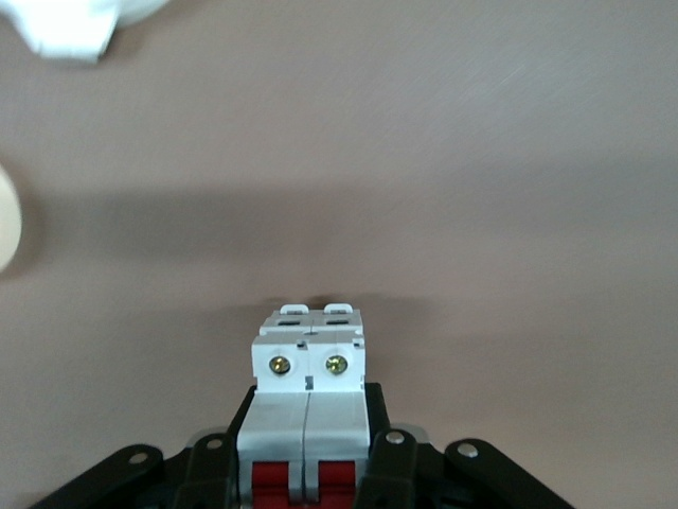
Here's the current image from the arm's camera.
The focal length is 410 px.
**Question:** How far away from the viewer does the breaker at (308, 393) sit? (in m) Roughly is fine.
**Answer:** 0.13

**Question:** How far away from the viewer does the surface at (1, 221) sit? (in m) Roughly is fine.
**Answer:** 0.16

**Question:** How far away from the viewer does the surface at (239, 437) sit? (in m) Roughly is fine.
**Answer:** 0.11

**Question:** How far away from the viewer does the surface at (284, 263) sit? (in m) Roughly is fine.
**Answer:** 0.18

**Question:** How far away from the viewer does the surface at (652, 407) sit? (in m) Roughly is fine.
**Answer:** 0.20

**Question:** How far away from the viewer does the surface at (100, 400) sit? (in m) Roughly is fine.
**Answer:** 0.20

